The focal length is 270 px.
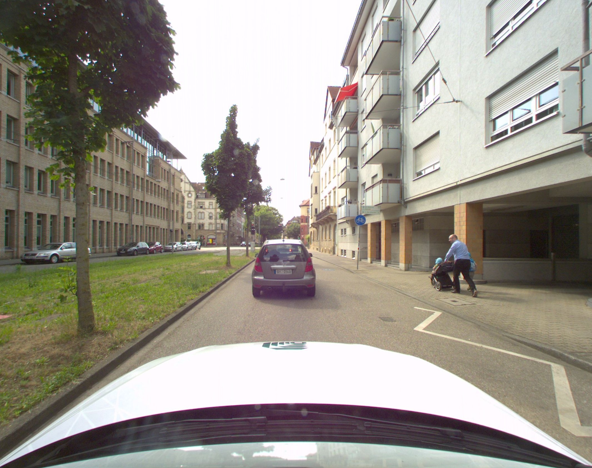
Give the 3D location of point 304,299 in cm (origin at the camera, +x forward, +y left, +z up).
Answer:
(709, -19, -170)

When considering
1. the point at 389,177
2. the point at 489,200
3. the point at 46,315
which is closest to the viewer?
the point at 46,315

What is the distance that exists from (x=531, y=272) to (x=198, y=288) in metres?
11.2

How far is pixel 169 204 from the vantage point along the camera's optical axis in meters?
46.8

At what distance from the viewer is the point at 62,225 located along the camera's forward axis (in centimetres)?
2317

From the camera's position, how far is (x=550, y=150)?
669cm

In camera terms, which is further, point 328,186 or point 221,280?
point 328,186

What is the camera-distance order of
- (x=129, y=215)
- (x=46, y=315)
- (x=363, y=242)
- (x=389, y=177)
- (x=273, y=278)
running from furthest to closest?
(x=129, y=215) → (x=363, y=242) → (x=389, y=177) → (x=273, y=278) → (x=46, y=315)

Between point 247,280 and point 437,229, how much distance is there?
10127mm

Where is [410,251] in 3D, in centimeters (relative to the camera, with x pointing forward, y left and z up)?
(1415, -578, -91)

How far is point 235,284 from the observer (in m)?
9.56

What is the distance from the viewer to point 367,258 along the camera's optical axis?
21.9 m

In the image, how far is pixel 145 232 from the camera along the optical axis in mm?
38558

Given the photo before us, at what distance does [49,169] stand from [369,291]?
797 cm

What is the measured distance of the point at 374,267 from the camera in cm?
1640

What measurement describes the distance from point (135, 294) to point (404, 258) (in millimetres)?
12211

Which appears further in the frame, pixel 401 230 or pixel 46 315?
pixel 401 230

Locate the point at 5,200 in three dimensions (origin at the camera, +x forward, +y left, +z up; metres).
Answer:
(18.17, 20.87, 2.36)

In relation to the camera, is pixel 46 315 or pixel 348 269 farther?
pixel 348 269

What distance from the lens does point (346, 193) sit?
25429mm

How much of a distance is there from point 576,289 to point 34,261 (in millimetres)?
26090

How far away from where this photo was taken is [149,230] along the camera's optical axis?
40148 millimetres

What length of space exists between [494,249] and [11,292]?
768 inches
